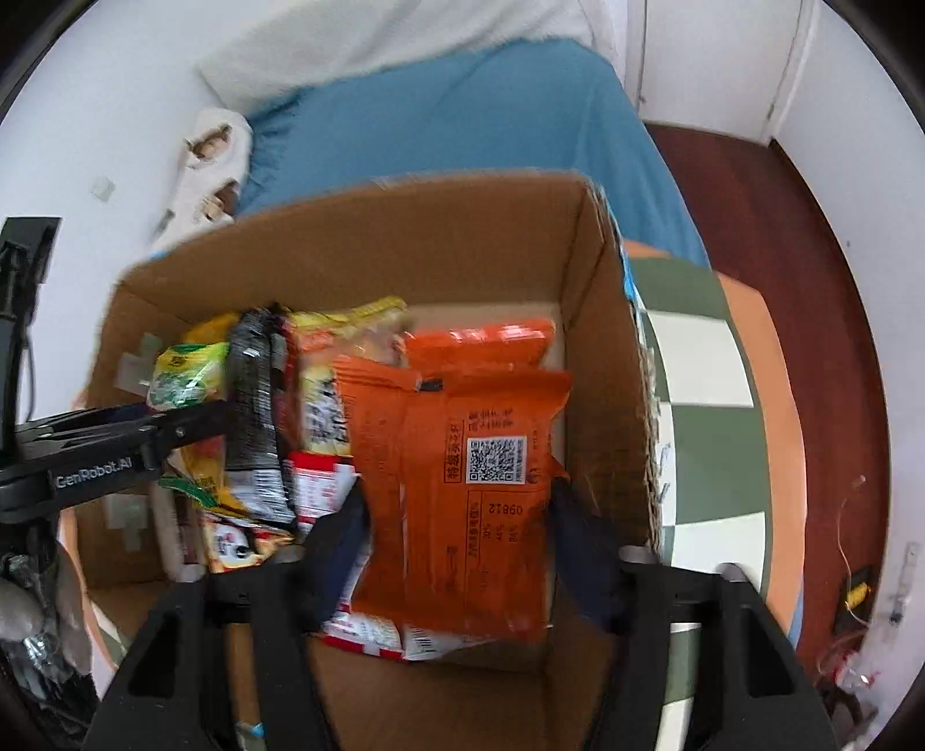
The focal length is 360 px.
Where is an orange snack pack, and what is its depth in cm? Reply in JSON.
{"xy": [521, 342], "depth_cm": 18.7}
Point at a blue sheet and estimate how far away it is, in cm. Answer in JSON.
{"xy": [547, 105], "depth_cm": 67.0}
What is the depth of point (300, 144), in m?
0.856
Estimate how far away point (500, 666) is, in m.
0.171
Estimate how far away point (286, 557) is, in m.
0.072
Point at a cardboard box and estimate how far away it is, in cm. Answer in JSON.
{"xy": [528, 238], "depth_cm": 16.0}
